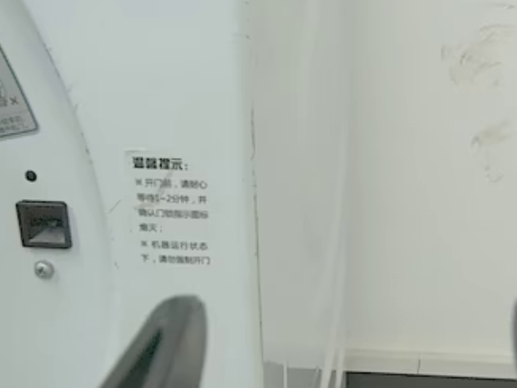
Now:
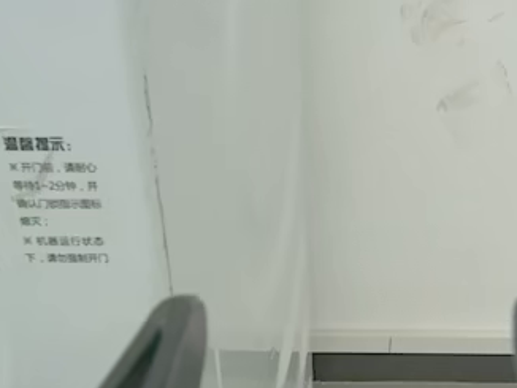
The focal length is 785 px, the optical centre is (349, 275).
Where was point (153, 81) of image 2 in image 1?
[257, 115]
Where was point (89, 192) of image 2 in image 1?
[199, 205]
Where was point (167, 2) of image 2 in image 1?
[268, 50]
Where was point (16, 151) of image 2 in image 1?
[142, 168]
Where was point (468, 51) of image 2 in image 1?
[504, 91]
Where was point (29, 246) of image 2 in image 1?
[145, 248]
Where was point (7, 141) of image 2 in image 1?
[135, 160]
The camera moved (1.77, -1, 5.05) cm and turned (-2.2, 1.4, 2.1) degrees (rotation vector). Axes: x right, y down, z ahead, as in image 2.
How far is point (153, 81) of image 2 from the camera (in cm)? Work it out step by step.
Match in image 1: (257, 115)
Lens distortion: small
Corrected for the turn = (257, 115) rotated by (2.2, -1.4, -2.1) degrees = (230, 87)
Disparity in x = 230 - 153 = 77 px
Pixels from centre = 230 - 349 = -119 px
Depth = (focal length × move right - pixels from centre × move ahead) / disparity = (785 × 1.77 - (-119) × 5.05) / 77 = (1389.45 - (-600.95)) / 77 = 1990.4 / 77 = 25.8 cm
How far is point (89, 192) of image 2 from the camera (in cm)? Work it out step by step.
Match in image 1: (199, 205)
Lens distortion: small
Corrected for the turn = (199, 205) rotated by (2.2, -1.4, -2.1) degrees = (175, 180)
Disparity in x = 175 - 89 = 86 px
Pixels from centre = 175 - 349 = -174 px
Depth = (focal length × move right - pixels from centre × move ahead) / disparity = (785 × 1.77 - (-174) × 5.05) / 86 = (1389.45 - (-878.7)) / 86 = 2268.15 / 86 = 26.4 cm
